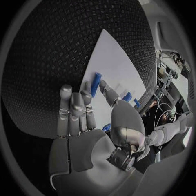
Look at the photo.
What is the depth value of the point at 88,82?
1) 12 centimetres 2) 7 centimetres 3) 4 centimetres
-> 1
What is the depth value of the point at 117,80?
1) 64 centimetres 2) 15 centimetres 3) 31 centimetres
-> 2
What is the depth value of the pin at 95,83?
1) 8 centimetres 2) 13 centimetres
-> 2
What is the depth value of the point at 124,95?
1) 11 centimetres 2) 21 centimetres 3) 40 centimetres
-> 2
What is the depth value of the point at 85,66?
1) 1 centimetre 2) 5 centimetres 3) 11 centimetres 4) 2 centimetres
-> 3
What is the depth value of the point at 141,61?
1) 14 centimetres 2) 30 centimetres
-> 1
